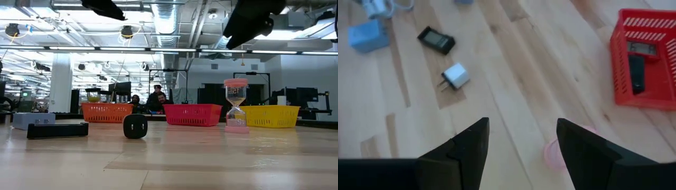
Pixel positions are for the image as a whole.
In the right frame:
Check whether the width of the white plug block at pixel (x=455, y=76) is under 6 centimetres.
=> yep
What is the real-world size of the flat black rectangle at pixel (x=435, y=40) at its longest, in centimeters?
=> 6.7 centimetres
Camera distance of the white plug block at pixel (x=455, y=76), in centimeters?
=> 26.7 centimetres
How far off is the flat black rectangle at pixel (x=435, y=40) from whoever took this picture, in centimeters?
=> 31.5 centimetres
